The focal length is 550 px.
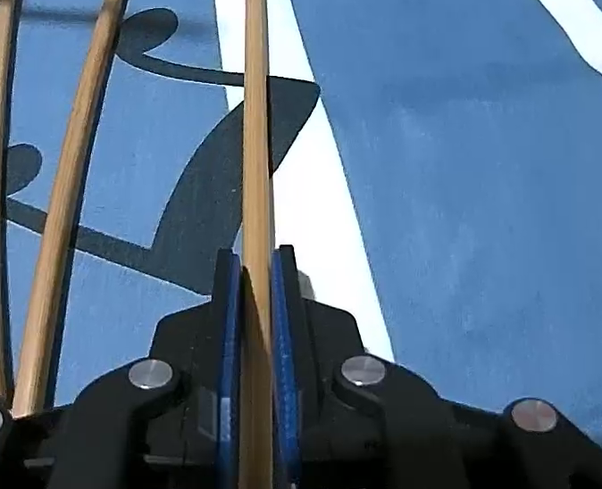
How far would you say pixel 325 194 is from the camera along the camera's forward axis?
0.478ft

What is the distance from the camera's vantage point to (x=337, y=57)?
17.1 centimetres

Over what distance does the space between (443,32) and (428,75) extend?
0.024m

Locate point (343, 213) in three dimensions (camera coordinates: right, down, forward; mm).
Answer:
(11, -8, 143)

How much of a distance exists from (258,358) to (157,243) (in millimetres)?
42

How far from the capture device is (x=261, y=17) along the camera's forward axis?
178 millimetres

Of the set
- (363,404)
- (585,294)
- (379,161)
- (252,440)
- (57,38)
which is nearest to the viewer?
(363,404)

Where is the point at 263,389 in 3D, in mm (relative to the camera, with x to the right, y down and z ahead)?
(-8, 32, 117)

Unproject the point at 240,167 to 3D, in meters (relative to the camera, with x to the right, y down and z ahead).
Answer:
(-0.017, -0.021, 0.150)

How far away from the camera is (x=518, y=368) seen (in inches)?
4.85

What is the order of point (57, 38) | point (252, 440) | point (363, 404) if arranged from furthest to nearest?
point (57, 38)
point (252, 440)
point (363, 404)

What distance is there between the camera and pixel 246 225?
138mm

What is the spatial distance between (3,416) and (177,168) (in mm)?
95

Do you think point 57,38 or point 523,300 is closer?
point 523,300

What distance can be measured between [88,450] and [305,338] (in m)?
0.039

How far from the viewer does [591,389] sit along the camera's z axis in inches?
4.70

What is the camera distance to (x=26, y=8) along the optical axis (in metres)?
0.185

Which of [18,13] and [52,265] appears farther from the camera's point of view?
[18,13]

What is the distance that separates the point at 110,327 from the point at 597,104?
16.3 cm

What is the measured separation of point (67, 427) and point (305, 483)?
0.032 m

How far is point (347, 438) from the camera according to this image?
0.236 feet

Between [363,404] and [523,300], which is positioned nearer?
[363,404]

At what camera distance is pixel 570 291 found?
132 millimetres
